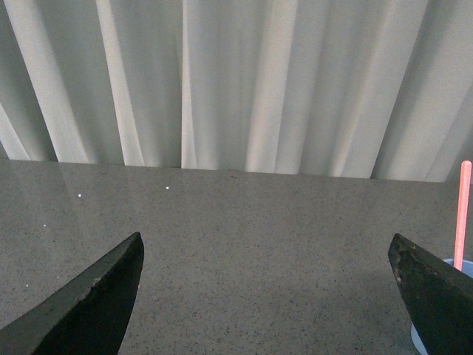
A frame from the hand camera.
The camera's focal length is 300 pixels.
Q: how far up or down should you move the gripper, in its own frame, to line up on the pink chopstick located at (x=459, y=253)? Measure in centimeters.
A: It's 14.5 centimeters down in the gripper's frame.
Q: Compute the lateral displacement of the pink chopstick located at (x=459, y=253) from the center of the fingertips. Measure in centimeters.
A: Probably 22.1 centimeters right.
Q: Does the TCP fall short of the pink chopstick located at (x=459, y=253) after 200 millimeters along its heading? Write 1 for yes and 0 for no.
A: 0
